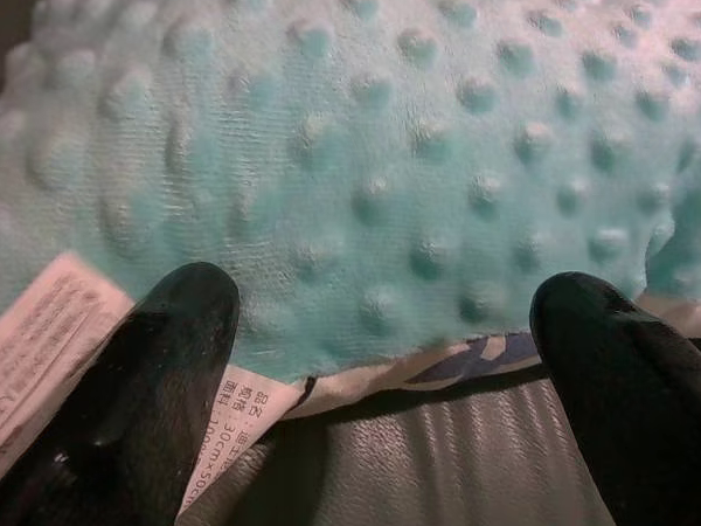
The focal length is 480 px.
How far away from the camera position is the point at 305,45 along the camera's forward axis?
12.0 cm

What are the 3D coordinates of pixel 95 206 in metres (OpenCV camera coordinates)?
(-0.058, -0.013, 0.109)

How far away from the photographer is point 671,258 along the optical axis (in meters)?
0.155

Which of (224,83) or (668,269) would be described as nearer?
(224,83)

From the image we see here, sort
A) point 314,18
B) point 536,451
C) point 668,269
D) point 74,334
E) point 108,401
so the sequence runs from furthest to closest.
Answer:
point 536,451
point 668,269
point 314,18
point 74,334
point 108,401

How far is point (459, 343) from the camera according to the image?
0.134 metres

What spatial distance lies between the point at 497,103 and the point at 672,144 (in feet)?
0.194

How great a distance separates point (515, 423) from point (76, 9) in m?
0.202

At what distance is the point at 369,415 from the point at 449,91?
0.373 ft

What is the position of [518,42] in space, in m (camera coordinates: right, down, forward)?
(0.048, -0.063, 0.136)

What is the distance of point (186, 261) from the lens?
11.4 centimetres

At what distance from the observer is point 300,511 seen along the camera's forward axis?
6.09 inches

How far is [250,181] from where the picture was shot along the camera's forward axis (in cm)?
11.4

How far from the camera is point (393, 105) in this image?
0.120 meters

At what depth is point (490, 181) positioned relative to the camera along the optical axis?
125 millimetres

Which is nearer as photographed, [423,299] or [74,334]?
[74,334]

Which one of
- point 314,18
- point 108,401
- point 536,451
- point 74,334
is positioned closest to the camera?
point 108,401

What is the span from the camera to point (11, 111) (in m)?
0.119

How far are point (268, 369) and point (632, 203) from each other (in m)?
0.116

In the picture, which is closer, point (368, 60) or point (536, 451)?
point (368, 60)

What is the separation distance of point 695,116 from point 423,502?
5.96 inches

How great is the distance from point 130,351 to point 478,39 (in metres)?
0.121

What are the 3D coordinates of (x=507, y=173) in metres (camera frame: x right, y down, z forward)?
(0.042, -0.024, 0.126)
